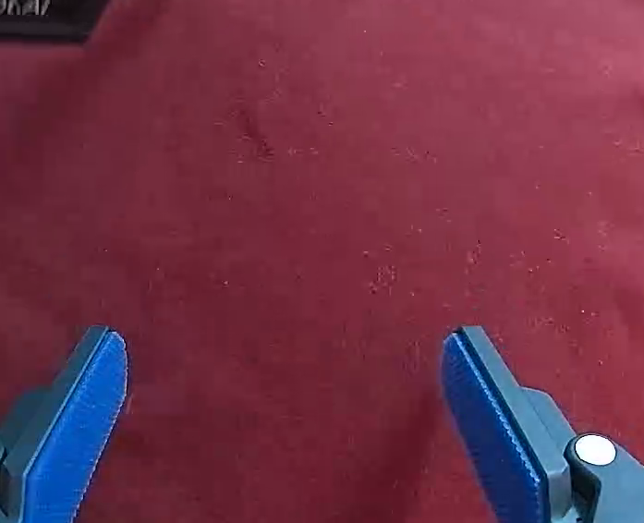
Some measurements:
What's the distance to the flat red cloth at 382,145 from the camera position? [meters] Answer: 0.172 meters
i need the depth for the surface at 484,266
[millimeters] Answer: 164 millimeters
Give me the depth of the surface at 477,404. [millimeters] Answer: 116 millimeters
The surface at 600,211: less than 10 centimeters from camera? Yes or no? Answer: no
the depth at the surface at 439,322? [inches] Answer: 6.2 inches
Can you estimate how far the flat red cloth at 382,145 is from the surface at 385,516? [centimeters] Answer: 10.8 centimeters
